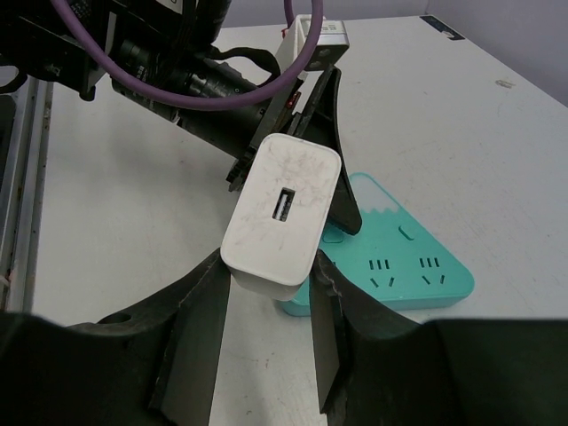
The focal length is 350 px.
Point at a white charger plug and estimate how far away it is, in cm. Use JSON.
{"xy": [269, 248], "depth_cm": 11.7}
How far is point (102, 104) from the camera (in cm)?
42.8
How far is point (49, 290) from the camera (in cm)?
26.7
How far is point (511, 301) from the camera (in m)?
0.297
